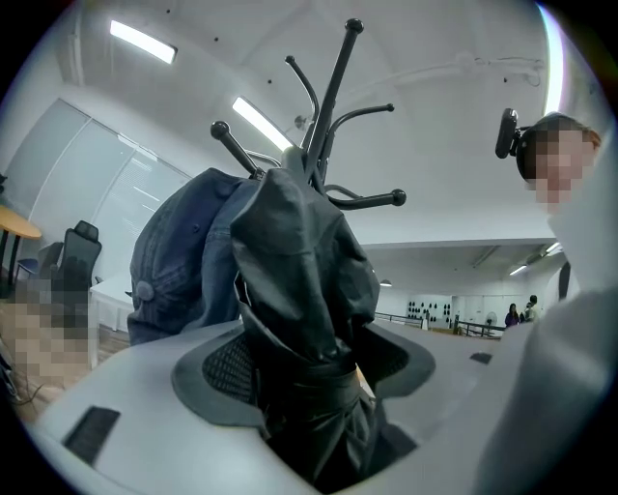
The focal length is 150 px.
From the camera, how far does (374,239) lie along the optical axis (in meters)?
2.33

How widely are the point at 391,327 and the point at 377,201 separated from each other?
0.478ft

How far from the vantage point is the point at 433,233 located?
1710mm

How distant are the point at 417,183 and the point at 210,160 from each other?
3.62 metres

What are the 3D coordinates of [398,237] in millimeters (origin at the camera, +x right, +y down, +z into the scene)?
(1383, -154, 2053)

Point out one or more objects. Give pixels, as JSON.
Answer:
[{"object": "umbrella", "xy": [298, 291]}, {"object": "blue cap", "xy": [178, 255]}]

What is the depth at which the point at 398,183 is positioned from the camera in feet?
7.45

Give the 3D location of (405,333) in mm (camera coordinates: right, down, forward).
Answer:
(56, 50, 69)

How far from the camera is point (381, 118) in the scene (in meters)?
1.67

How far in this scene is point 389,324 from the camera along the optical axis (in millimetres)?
82

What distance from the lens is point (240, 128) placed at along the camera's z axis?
2.05 meters

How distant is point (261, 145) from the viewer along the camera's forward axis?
238.6 centimetres

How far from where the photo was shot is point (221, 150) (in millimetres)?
2179
